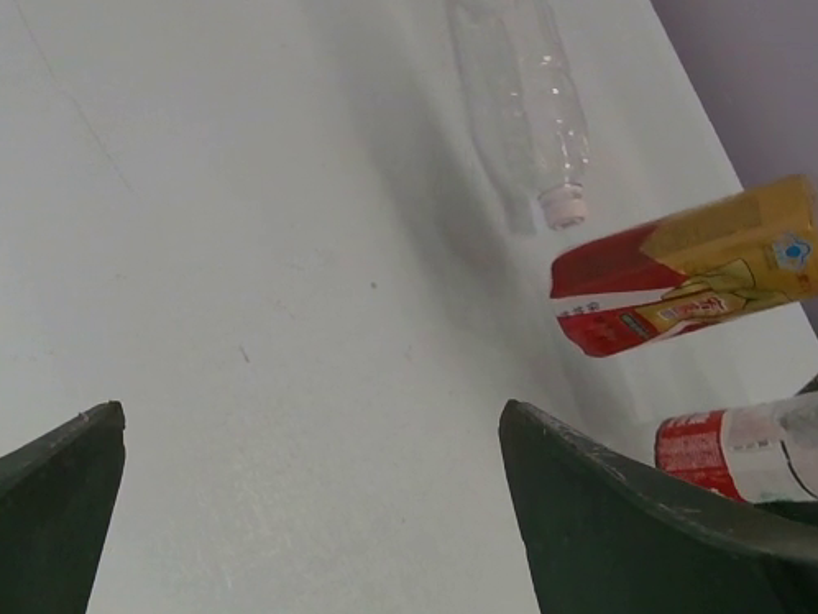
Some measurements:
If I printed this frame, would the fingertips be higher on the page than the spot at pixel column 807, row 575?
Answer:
Yes
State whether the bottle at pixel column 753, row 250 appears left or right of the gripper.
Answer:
Right
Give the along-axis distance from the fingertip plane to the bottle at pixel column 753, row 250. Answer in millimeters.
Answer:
Approximately 156 millimeters
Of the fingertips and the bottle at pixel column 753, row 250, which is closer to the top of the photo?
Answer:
The bottle at pixel column 753, row 250
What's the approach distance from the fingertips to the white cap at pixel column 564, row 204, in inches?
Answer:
Approximately 11.4 inches
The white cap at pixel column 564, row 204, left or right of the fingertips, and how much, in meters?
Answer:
Right by 0.182 meters
